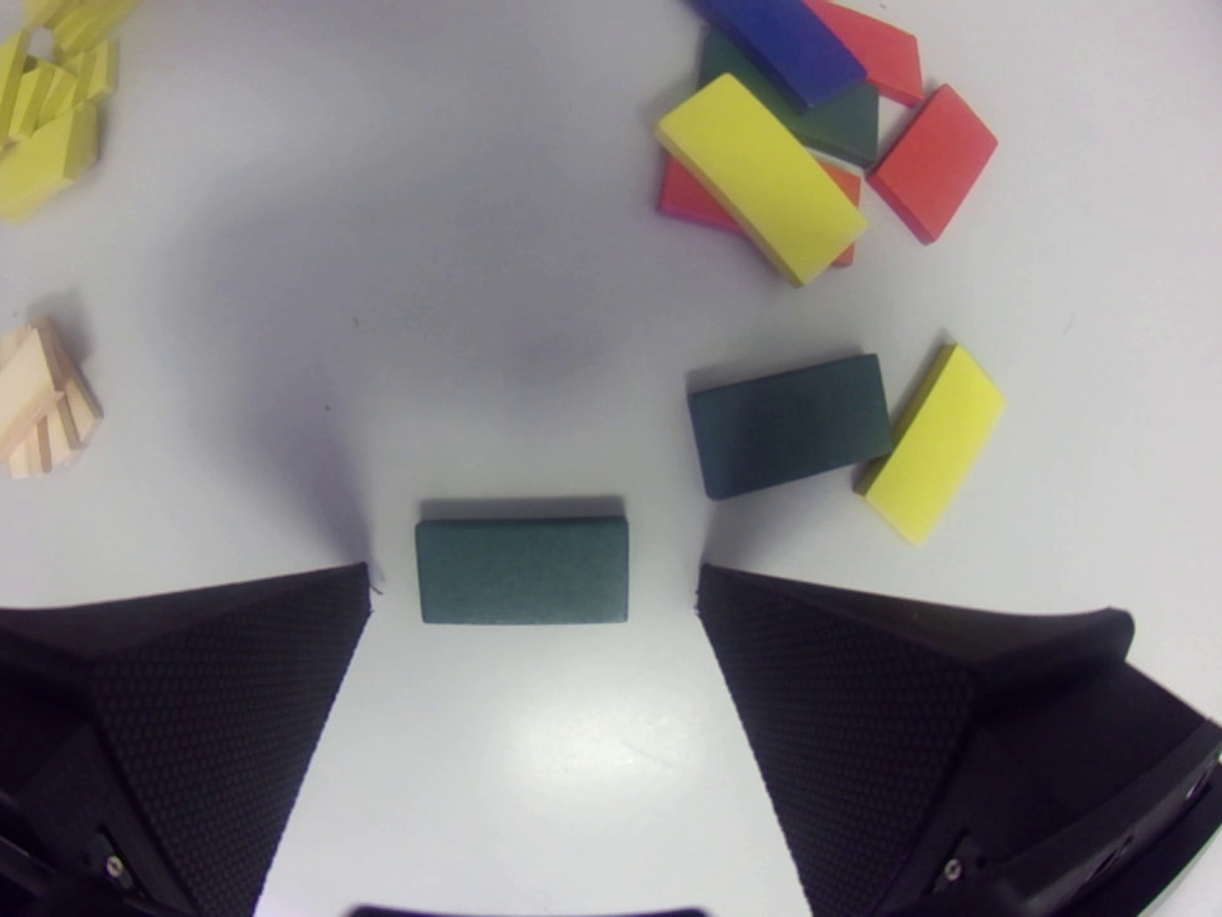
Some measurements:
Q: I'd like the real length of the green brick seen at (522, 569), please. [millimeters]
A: About 41 mm.
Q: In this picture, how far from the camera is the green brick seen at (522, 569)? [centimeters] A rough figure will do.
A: About 11 cm.
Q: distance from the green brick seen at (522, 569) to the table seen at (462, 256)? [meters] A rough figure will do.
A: About 0.06 m.
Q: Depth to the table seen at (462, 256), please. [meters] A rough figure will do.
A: About 0.11 m.
